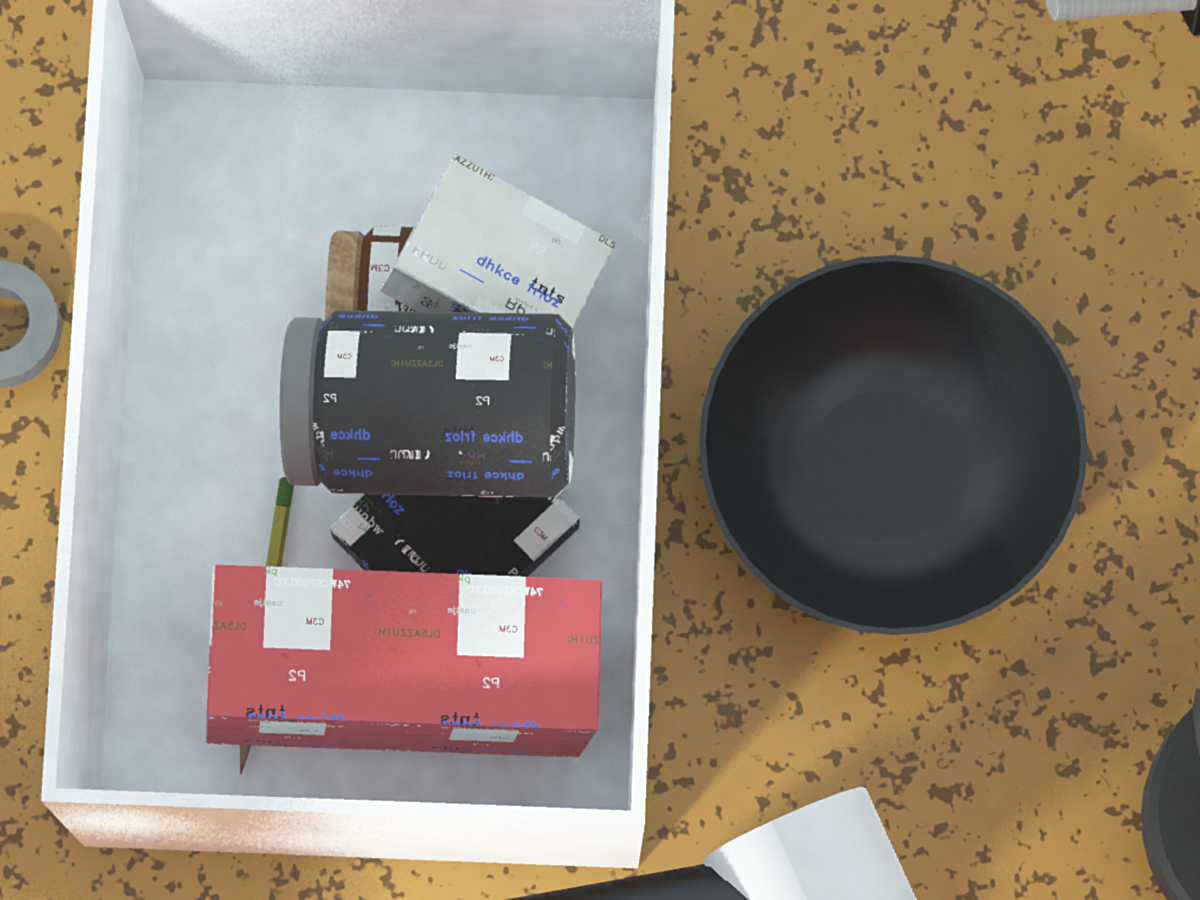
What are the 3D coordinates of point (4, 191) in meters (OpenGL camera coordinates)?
(-0.288, 0.125, -2.091)

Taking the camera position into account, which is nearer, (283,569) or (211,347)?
(283,569)

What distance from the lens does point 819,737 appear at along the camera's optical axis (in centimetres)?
203.9

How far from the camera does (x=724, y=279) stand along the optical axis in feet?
6.839

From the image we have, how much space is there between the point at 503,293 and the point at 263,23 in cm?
17.4

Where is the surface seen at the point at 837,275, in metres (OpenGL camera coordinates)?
(0.112, 0.082, -2.032)

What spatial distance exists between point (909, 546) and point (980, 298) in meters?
0.123

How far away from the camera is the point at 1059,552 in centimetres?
205.8

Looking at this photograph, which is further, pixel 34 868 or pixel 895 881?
pixel 34 868

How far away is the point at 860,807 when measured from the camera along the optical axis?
1.473 m

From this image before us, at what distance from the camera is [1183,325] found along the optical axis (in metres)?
2.082

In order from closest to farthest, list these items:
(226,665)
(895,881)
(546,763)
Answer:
(895,881)
(226,665)
(546,763)

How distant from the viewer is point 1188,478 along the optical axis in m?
2.066

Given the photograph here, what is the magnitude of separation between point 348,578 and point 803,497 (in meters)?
0.252

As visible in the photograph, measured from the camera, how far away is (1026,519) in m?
2.036

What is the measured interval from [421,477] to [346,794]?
0.653 feet

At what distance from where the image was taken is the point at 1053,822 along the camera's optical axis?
2032 millimetres

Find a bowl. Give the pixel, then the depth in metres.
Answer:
[893, 445], 2.064 metres
